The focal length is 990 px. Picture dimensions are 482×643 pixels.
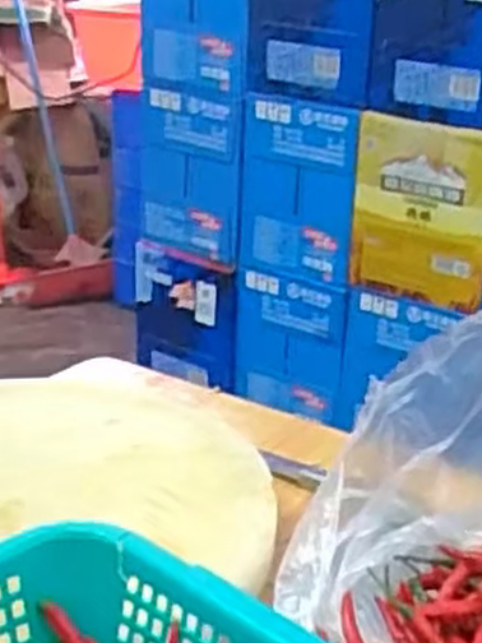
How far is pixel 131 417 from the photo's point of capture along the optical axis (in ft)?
2.66

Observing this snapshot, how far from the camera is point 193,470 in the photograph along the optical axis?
72.4 cm

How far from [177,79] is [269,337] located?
0.48 meters

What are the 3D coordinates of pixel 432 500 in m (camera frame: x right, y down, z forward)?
(0.120, 0.112, 0.607)

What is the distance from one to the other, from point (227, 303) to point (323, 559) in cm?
122.4

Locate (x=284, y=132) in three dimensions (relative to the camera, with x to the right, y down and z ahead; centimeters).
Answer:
(7.2, -30.4, 158.6)

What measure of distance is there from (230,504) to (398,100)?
2.918 feet

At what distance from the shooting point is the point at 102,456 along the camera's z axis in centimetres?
76.5

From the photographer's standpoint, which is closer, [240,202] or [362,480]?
[362,480]

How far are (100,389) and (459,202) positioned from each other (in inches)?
28.98

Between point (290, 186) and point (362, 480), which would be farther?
point (290, 186)

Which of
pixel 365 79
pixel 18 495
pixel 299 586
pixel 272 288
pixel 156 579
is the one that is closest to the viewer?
pixel 156 579

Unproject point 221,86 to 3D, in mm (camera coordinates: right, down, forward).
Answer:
(-31, -392, 1654)

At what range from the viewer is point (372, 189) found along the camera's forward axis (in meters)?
1.50

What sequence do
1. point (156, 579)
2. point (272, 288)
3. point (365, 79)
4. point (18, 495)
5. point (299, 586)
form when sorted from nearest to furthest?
point (156, 579), point (299, 586), point (18, 495), point (365, 79), point (272, 288)

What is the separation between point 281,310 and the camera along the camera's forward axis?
5.512ft

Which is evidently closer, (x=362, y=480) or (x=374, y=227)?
(x=362, y=480)

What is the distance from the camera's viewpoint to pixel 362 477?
0.60 metres

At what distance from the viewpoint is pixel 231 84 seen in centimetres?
164.4

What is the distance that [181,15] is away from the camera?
1.68 m

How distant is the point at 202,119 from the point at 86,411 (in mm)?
945

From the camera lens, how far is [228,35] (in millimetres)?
1688
